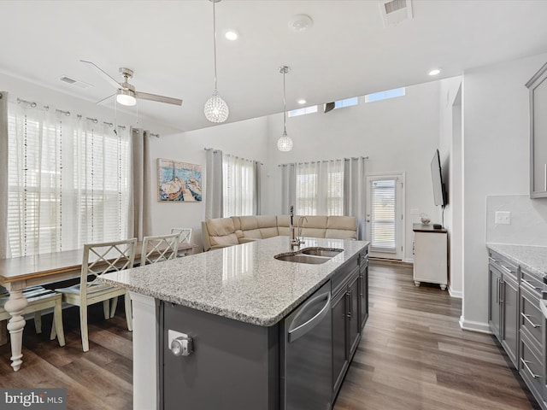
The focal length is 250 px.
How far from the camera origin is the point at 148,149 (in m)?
4.13

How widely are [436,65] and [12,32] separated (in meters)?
3.78

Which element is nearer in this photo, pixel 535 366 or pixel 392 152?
pixel 535 366

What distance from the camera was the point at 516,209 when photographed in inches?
94.6

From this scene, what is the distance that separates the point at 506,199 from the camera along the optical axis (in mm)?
2451

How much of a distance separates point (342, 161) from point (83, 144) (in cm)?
520

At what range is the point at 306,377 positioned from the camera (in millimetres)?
1157

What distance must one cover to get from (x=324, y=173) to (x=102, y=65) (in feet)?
16.7

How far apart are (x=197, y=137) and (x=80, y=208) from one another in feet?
8.39

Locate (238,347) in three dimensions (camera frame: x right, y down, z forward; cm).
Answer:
(-13, 54, 97)

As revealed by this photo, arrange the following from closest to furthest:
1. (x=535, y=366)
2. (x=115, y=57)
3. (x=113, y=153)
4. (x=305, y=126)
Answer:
(x=535, y=366)
(x=115, y=57)
(x=113, y=153)
(x=305, y=126)

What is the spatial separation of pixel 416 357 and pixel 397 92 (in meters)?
5.67

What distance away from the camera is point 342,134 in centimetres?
650

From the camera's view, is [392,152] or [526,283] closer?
[526,283]

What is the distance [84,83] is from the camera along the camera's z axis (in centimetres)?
297

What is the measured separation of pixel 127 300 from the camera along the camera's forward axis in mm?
2648

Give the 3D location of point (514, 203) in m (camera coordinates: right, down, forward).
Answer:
(2.28, -0.01, 2.42)

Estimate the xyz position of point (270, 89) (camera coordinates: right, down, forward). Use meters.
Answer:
(-0.04, -1.42, 3.13)

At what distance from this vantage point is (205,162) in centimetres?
538

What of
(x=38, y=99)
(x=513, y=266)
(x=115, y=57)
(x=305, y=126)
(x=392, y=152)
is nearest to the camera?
(x=513, y=266)

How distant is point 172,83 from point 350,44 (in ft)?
6.54

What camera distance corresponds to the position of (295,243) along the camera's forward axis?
2398mm

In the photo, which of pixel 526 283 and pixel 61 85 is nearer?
pixel 526 283
